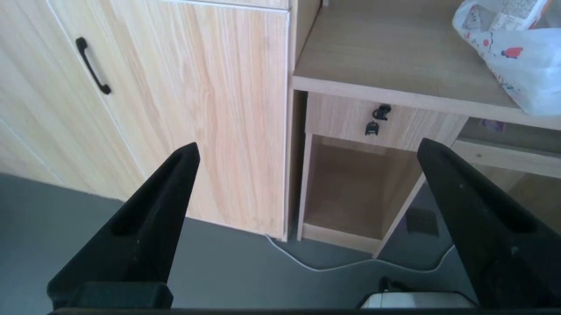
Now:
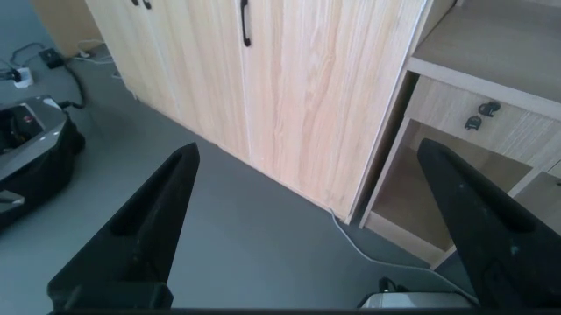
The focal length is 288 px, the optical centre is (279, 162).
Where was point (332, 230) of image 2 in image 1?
[274, 253]
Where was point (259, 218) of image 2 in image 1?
[190, 268]
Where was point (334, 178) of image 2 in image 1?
[257, 205]
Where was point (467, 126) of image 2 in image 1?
[367, 132]
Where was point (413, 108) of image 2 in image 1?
[311, 124]
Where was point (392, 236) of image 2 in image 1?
[330, 239]
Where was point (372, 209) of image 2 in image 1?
[305, 221]
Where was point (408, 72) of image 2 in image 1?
[295, 91]
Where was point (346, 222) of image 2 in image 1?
[284, 240]
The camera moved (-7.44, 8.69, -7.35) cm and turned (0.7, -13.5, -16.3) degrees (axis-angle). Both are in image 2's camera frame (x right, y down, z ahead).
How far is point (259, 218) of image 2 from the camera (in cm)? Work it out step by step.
Same point in image 1: (190, 268)
Lens distortion: small
With the camera's turn undone = (190, 268) rotated by (-0.7, 13.5, 16.3) degrees = (235, 248)
Parallax in y = 248 − 218 = 30 px
Pixels from centre = 248 − 162 = 86 px
Depth = (focal length × move down − pixels from centre × move ahead) ÷ parallax = (288 × 8.69 − 86 × (-7.35)) ÷ 30 = (2502.72 − (-632.1)) ÷ 30 = 3134.82 ÷ 30 = 104.5 cm
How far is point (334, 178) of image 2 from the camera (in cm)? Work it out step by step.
Same point in image 1: (257, 205)
Lens distortion: small
With the camera's turn undone = (257, 205) rotated by (-0.7, 13.5, 16.3) degrees = (313, 210)
Parallax in y = 210 − 178 = 32 px
Pixels from centre = 210 − 162 = 48 px
Depth = (focal length × move down − pixels from centre × move ahead) ÷ parallax = (288 × 8.69 − 48 × (-7.35)) ÷ 32 = (2502.72 − (-352.8)) ÷ 32 = 2855.52 ÷ 32 = 89.2 cm
